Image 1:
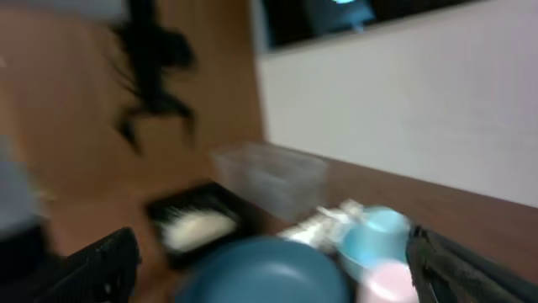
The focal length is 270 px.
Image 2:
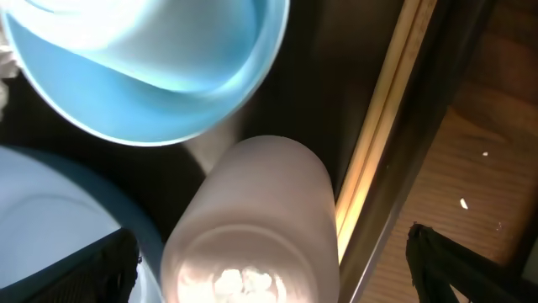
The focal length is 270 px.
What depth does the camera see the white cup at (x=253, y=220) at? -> around 8.0 centimetres
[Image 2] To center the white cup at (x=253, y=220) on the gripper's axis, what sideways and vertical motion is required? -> left 0.4 centimetres and up 1.9 centimetres
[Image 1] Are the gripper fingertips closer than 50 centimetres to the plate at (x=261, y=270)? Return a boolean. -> true
